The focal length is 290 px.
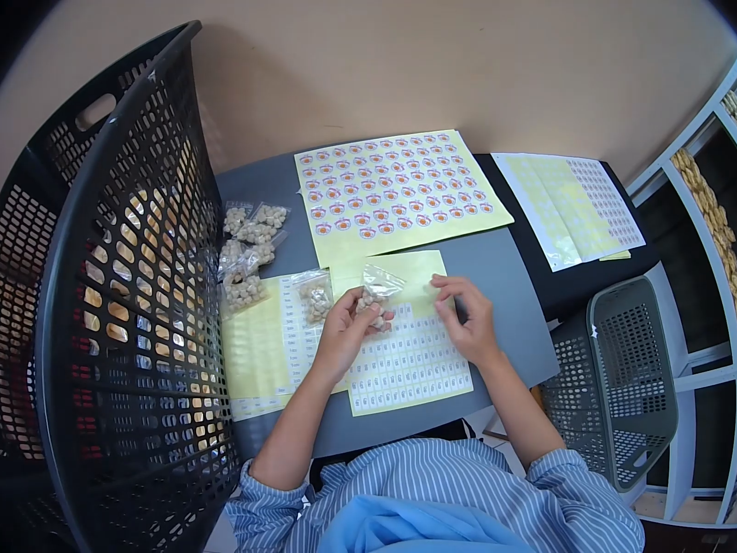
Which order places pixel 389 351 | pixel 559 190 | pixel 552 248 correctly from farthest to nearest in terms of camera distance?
pixel 559 190
pixel 552 248
pixel 389 351

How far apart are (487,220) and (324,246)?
26.7 centimetres

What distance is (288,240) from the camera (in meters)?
0.42

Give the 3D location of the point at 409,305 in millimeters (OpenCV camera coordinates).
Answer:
(56, 40, 381)

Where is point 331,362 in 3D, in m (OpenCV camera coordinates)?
(-0.040, 0.090, 0.290)

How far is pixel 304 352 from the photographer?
1.166ft

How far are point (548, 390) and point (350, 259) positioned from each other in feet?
2.48

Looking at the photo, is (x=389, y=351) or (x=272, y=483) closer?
(x=272, y=483)

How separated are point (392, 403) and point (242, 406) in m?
0.20

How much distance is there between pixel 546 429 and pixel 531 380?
8.8cm

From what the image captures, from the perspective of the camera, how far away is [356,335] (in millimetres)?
302

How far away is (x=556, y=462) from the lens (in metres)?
0.23

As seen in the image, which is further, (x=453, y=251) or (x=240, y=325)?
(x=453, y=251)

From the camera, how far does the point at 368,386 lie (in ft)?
1.13

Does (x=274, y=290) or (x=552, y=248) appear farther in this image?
(x=552, y=248)

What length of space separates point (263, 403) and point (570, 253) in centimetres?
64.6

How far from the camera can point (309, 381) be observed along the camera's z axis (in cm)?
29.0

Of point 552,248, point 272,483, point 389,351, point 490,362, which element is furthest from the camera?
point 552,248

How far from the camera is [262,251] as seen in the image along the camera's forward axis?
383mm

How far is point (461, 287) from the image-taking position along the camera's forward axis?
0.32 meters

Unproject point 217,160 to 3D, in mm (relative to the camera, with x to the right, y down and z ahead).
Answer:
(-275, -213, 432)

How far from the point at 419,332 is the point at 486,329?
3.59 inches

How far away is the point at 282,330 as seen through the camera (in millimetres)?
363
